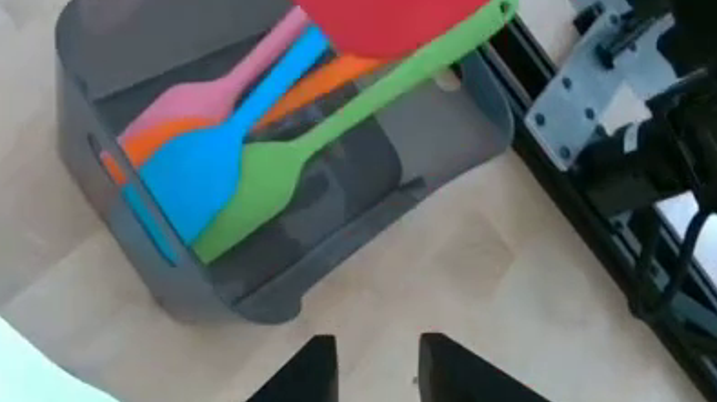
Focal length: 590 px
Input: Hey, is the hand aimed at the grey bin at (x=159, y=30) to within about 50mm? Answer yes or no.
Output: no
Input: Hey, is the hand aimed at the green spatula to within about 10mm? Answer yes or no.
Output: no
